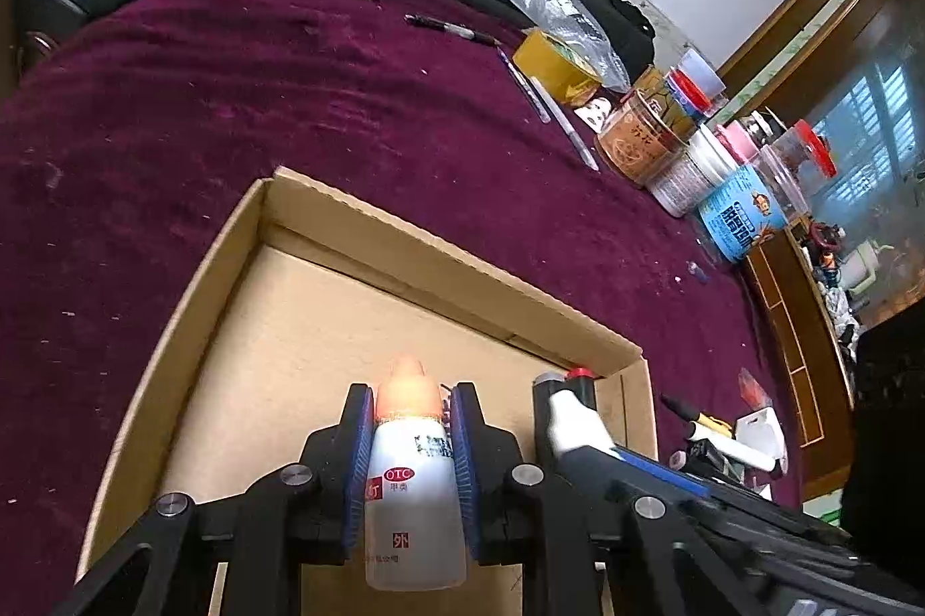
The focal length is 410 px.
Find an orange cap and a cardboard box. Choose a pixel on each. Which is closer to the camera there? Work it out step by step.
Orange cap: pixel (408, 394), depth ≈ 11.2 cm
Cardboard box: pixel (445, 269), depth ≈ 16.7 cm
Comparison: 11.2 < 16.7
Closer to the camera: orange cap
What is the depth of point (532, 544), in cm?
6.2
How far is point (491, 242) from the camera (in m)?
0.237
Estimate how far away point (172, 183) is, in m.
0.160
